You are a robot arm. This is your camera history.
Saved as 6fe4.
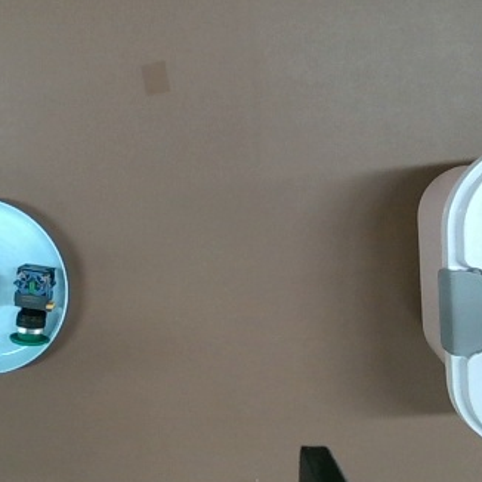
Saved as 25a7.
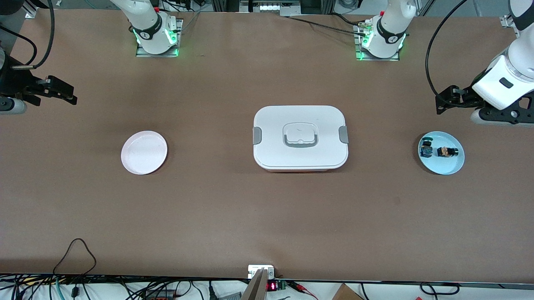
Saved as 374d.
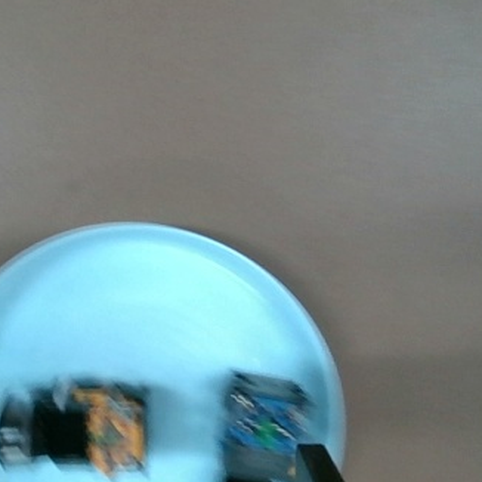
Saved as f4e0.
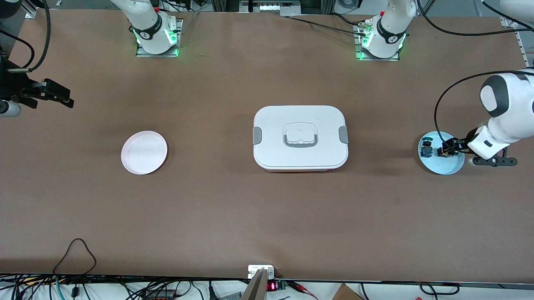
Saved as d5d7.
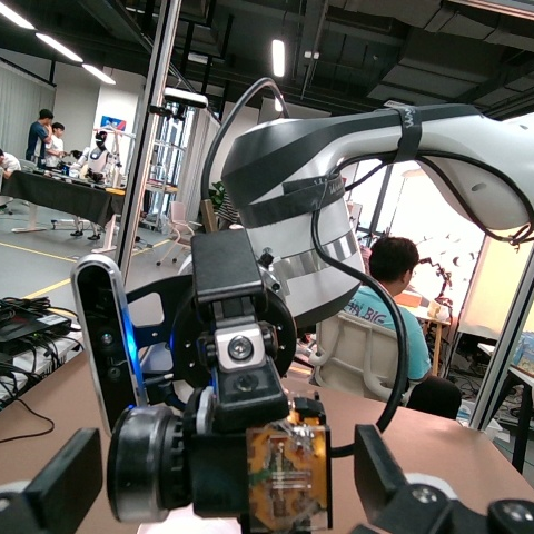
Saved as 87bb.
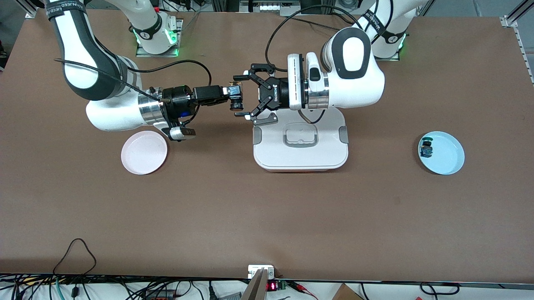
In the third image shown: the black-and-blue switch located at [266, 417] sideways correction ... right 52 mm
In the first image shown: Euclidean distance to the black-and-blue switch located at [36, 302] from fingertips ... 420 mm
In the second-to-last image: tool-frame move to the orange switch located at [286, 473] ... right 21 mm, down 11 mm and back 9 mm
